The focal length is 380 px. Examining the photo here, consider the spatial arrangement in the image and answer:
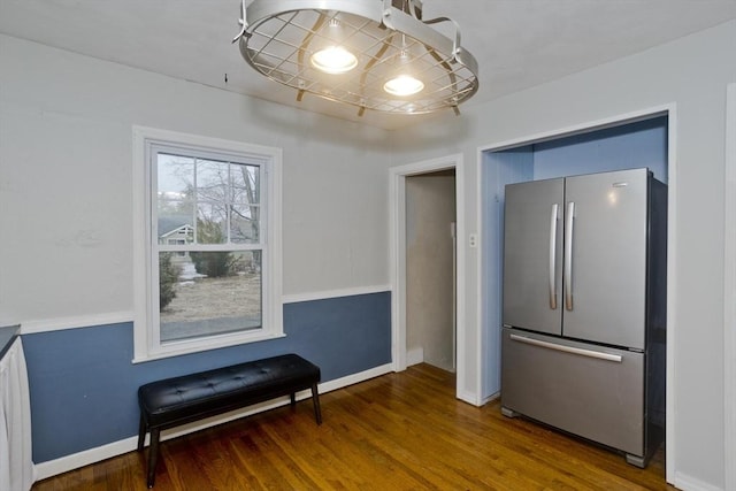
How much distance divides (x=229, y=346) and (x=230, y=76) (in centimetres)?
191

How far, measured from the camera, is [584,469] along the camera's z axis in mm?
2258

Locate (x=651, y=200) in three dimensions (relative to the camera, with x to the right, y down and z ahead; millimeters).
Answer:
(1678, -266, 2266)

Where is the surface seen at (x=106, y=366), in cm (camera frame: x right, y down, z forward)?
(-161, 74, 236)

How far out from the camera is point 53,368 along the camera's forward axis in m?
2.20

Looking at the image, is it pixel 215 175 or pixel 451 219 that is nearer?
pixel 215 175

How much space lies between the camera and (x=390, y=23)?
3.50 feet

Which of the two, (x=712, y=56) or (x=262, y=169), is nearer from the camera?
(x=712, y=56)

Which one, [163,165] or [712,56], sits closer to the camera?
[712,56]

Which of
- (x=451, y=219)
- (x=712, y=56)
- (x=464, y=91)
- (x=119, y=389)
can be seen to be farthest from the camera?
(x=451, y=219)

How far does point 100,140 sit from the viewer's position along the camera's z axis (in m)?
2.32

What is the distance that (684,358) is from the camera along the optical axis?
2119 mm

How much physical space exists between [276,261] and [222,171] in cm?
80

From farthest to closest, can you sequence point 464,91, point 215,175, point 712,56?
point 215,175, point 712,56, point 464,91

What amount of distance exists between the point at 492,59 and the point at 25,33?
2608mm

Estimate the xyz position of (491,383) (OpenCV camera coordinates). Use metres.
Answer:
(1.03, 1.15, 3.20)

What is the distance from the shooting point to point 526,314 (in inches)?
109

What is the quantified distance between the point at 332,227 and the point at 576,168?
6.83ft

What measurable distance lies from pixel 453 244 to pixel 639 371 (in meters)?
2.39

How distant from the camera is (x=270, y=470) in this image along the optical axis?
7.46 feet

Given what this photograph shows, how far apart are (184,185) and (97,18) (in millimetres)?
1062

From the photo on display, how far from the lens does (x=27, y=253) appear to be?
6.97 feet

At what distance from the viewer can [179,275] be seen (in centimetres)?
270
